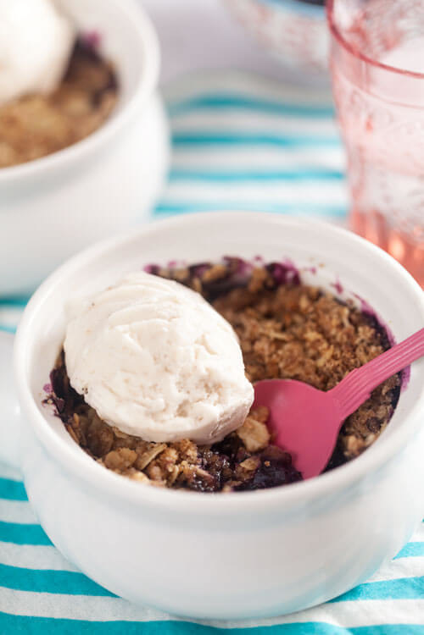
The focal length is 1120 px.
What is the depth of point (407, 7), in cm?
40.9
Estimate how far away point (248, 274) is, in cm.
36.8
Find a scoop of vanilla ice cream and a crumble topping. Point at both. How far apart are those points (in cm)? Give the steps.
Scoop of vanilla ice cream: pixel (157, 361), depth ≈ 32.3 cm
Crumble topping: pixel (268, 352), depth ≈ 35.3 cm
Difference across the image ≈ 3.4 cm
Depth difference = 35.3 - 32.3 = 3.0 cm
Total distance = √(difference across the image² + depth difference²) = √(3.4² + 3.0²) = 4.5 cm
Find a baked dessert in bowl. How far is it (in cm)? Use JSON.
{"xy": [207, 371], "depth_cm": 32.4}
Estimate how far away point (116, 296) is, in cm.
33.8
